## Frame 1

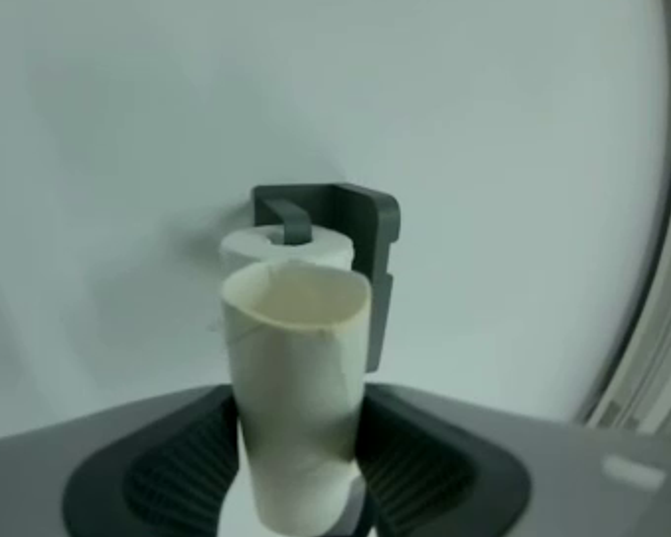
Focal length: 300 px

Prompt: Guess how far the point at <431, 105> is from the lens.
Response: Approximately 29.4cm.

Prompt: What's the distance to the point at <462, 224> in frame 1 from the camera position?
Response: Approximately 35.7cm.

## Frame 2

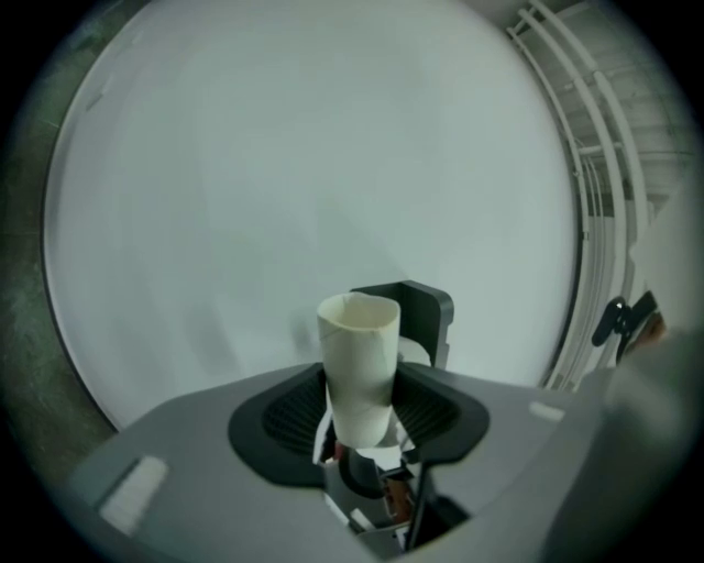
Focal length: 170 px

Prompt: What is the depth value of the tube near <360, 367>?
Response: Approximately 8.4cm.

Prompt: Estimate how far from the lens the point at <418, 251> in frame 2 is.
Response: Approximately 24.5cm.

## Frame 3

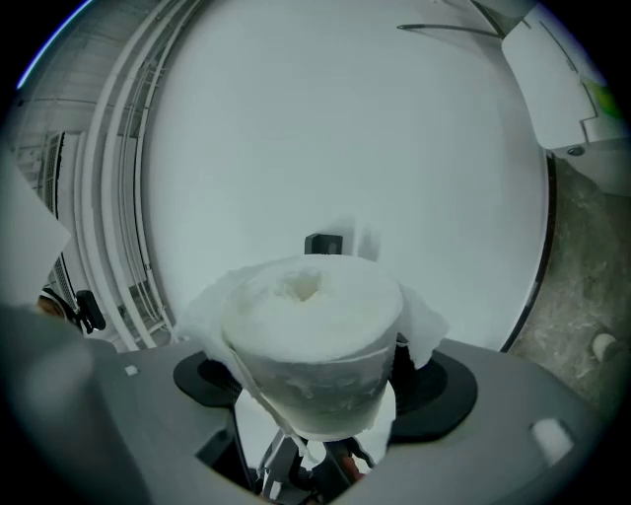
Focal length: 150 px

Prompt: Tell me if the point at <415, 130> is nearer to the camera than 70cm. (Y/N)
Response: Y.

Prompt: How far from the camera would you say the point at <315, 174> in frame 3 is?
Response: Approximately 41.1cm.

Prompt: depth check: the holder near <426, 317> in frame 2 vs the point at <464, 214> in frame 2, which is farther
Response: The point at <464, 214> in frame 2.

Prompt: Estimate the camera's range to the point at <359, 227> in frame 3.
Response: Approximately 43.6cm.

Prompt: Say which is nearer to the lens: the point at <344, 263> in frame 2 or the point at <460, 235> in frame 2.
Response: The point at <344, 263> in frame 2.

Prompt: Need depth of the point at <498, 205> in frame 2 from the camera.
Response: Approximately 27.6cm.

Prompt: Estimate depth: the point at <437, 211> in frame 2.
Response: Approximately 24.4cm.

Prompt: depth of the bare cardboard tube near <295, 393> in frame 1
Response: Approximately 8.7cm.

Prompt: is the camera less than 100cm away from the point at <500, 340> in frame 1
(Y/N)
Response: Y.

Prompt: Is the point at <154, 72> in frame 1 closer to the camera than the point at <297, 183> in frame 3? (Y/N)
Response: Y.

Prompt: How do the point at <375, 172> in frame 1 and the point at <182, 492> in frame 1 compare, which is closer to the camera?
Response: The point at <182, 492> in frame 1.

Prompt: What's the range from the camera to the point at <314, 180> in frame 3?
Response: Approximately 41.8cm.

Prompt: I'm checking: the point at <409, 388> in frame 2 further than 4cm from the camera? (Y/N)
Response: Y.

